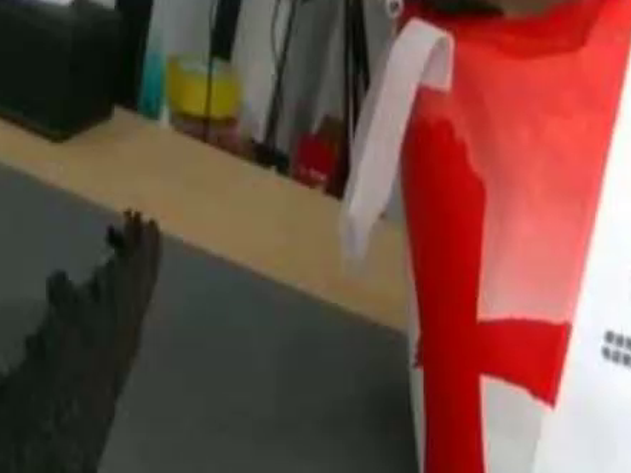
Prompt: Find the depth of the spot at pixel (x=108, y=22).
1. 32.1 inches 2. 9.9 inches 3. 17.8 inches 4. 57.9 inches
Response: 1. 32.1 inches

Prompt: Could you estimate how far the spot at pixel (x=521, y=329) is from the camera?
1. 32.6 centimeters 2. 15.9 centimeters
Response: 1. 32.6 centimeters

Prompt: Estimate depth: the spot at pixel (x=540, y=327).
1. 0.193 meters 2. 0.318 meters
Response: 2. 0.318 meters

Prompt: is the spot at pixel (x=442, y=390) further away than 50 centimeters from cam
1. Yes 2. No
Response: 2. No

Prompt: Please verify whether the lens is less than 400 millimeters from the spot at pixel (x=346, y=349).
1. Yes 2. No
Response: 2. No

